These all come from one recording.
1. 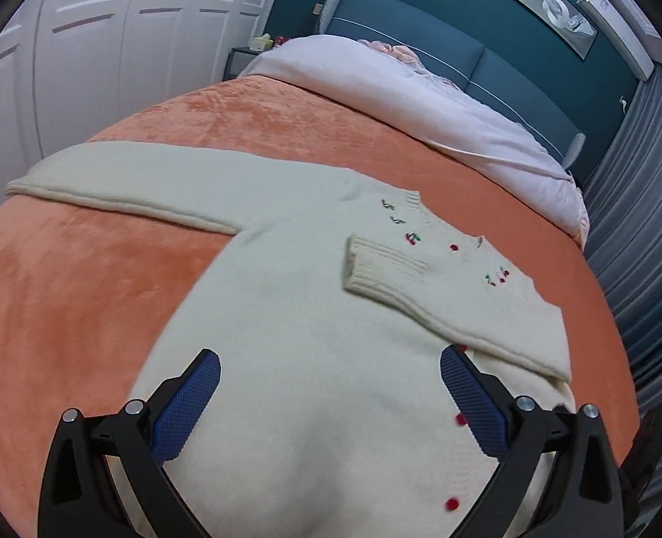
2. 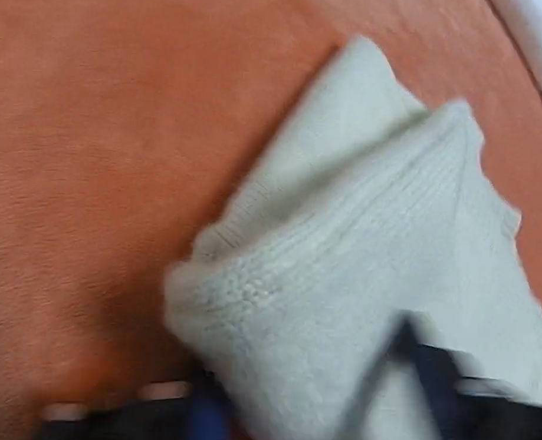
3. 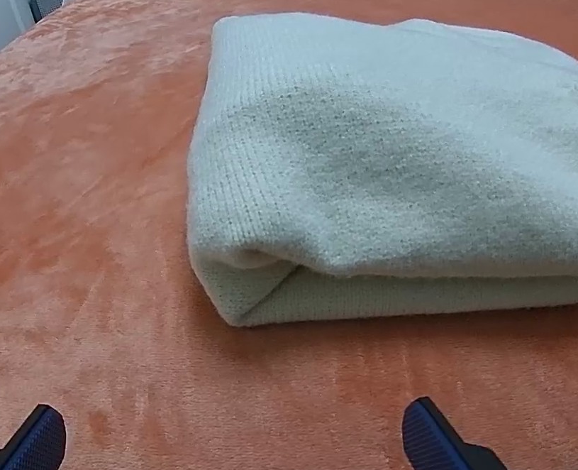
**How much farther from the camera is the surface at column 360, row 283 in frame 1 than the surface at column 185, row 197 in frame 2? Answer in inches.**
4.5

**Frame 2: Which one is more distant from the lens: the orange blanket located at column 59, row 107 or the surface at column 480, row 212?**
surface at column 480, row 212

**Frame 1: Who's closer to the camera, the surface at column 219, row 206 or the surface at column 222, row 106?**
surface at column 219, row 206

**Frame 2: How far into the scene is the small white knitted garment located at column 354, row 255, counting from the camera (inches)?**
4.5

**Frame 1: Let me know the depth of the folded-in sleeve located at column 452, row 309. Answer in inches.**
10.7

